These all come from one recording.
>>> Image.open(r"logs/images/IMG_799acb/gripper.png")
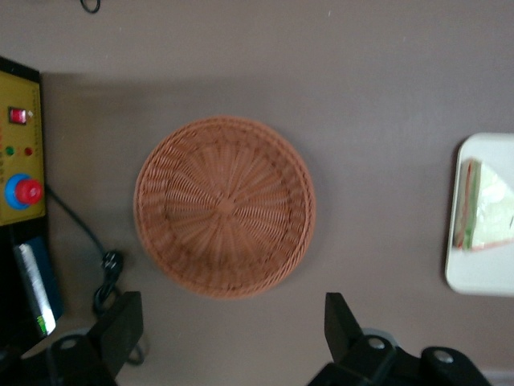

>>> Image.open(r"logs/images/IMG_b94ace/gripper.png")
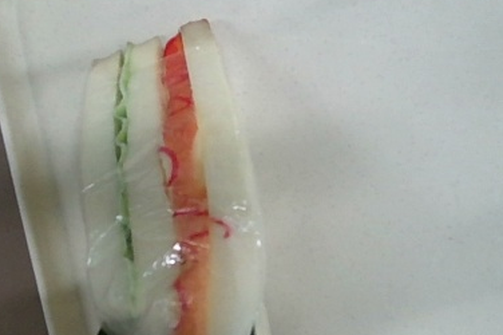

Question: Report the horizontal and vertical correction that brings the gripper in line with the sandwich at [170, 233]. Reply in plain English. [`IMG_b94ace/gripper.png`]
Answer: 0 cm to the left and 4 cm up in the gripper's frame.

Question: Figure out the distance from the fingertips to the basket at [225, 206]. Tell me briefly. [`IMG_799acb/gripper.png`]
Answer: approx 38 cm

